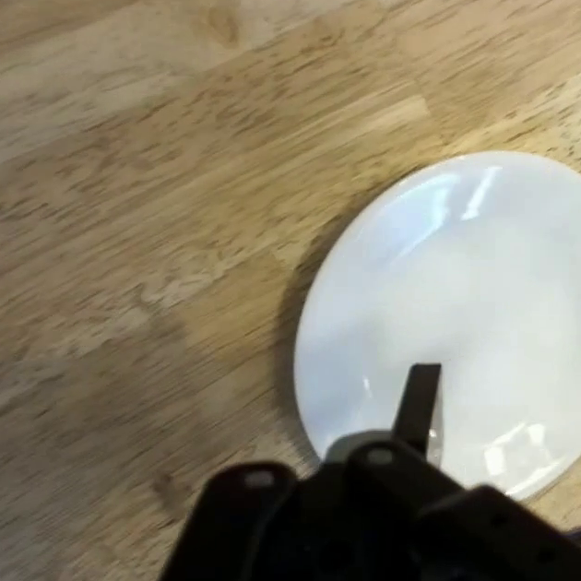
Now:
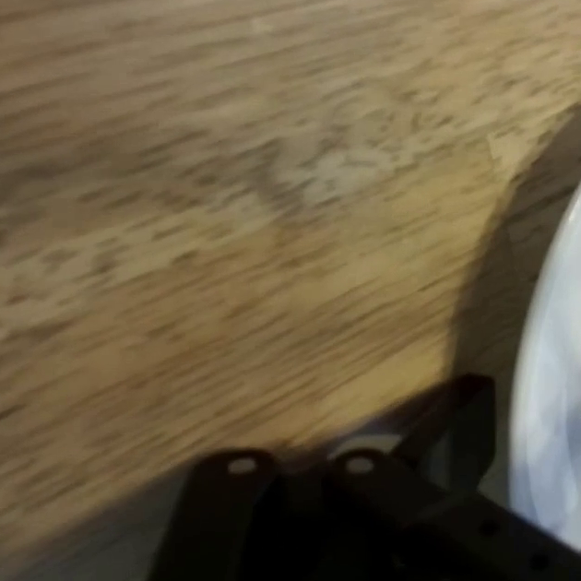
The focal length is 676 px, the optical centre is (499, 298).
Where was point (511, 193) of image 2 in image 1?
[297, 275]
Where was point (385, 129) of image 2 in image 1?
[202, 263]
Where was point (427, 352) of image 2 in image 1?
[259, 364]
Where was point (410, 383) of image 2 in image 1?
[250, 381]
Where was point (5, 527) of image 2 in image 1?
[53, 455]
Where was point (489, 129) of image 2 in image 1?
[271, 246]
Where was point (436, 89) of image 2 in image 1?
[230, 236]
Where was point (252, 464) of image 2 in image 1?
on the gripper
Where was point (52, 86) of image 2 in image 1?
[34, 287]
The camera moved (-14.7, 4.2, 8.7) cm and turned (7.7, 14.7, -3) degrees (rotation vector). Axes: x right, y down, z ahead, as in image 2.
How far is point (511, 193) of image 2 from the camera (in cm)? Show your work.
In image 1: (297, 275)
Lens distortion: small
Without the rotation = (297, 275) rotated by (-7.7, -14.7, 3) degrees = (85, 352)
Disparity in x = 85 − 511 = -426 px
Pixels from centre = 85 − 499 = -414 px
Depth = (focal length × move right − pixels from centre × move ahead) / disparity = (676 × (-14.7) − (-414) × 8.7) / (-426) = (-9937.2 − (-3601.8)) / (-426) = -6335.4 / (-426) = 14.9 cm
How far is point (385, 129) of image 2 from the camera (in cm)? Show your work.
In image 1: (202, 263)
Lens distortion: small
Without the rotation = (202, 263) rotated by (-7.7, -14.7, 3) degrees = (-37, 333)
Disparity in x = -37 − 385 = -422 px
Pixels from centre = -37 − 499 = -536 px
Depth = (focal length × move right − pixels from centre × move ahead) / disparity = (676 × (-14.7) − (-536) × 8.7) / (-422) = (-9937.2 − (-4663.2)) / (-422) = -5274 / (-422) = 12.5 cm
